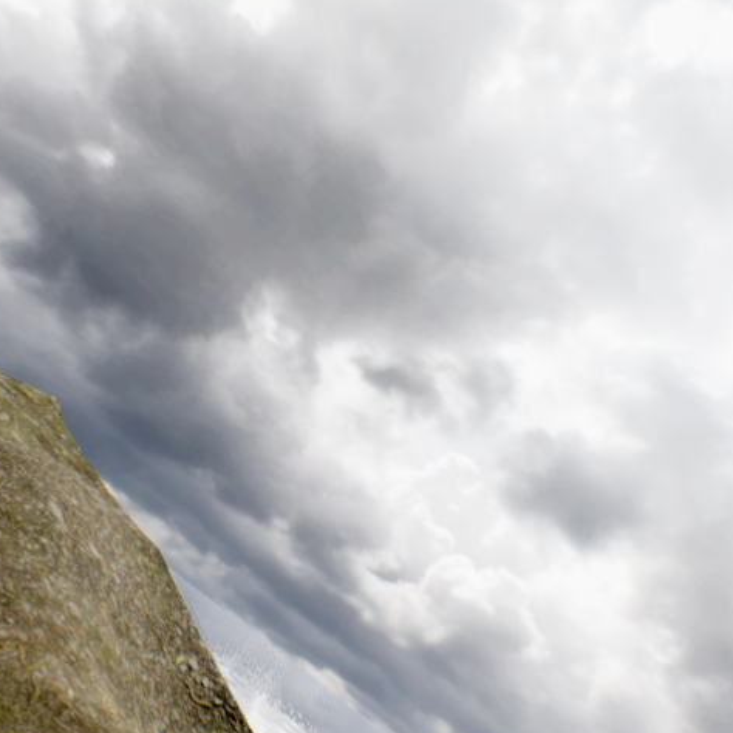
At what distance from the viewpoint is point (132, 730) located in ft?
74.4

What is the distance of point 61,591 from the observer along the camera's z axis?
27.2 metres

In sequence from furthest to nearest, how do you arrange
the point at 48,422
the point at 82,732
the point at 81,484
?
the point at 48,422 > the point at 81,484 > the point at 82,732

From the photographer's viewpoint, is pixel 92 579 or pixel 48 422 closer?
pixel 92 579

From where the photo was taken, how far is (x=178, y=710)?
35786 mm

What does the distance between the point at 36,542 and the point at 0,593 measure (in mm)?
6290

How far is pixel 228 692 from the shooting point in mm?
41479

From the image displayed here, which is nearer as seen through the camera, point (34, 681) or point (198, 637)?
point (34, 681)

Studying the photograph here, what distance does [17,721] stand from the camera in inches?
706

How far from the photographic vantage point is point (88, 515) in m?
38.3

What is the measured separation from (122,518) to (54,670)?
31.6 metres

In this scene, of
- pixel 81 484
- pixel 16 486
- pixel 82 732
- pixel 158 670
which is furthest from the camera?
pixel 81 484

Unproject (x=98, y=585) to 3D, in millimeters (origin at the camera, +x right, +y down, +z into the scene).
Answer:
(-17809, 14131, 32936)

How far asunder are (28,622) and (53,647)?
1592 mm

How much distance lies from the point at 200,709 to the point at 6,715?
2398 centimetres

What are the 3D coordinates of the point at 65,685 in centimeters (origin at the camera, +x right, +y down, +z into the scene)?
(-1273, 1321, 2130)

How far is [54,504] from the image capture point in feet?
107

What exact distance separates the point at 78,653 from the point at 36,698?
17.7 feet

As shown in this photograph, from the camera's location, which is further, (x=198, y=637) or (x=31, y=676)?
(x=198, y=637)

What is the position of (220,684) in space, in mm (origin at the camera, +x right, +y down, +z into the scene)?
(-12034, 25223, 41434)

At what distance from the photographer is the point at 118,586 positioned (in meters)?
37.0

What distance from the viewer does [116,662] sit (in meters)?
30.0

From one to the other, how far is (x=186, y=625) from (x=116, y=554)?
9.42 m
